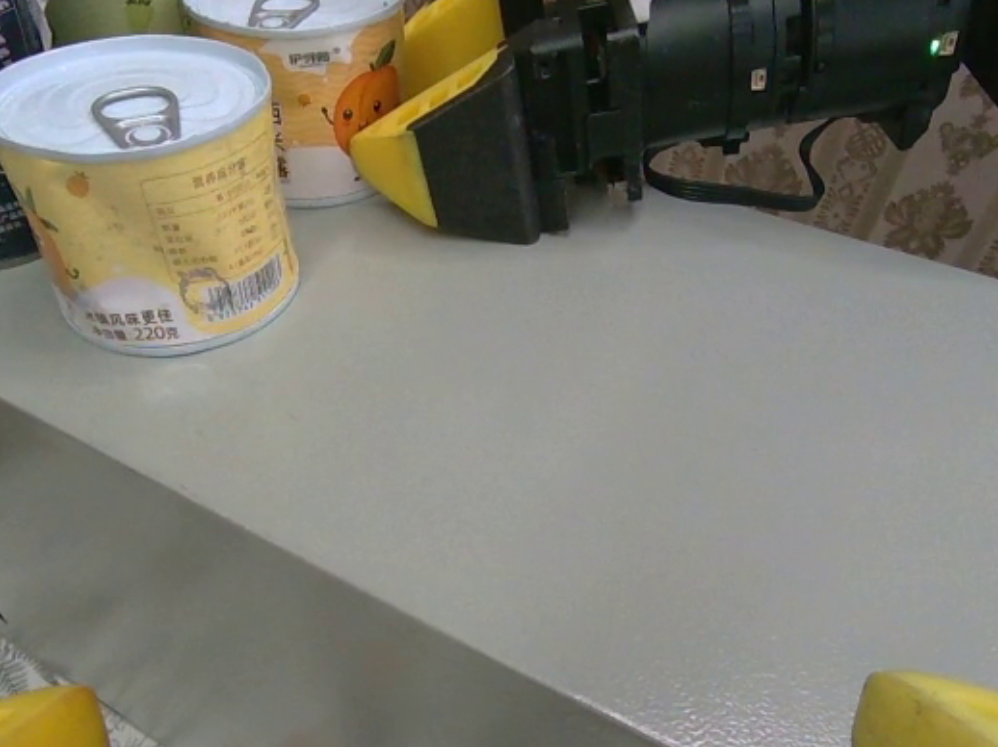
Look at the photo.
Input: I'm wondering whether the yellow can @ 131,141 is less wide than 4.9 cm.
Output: No.
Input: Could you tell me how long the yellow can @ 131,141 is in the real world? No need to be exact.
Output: That's around 9 cm.
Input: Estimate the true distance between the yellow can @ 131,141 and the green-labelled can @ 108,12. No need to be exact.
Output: I'd say 12 cm.
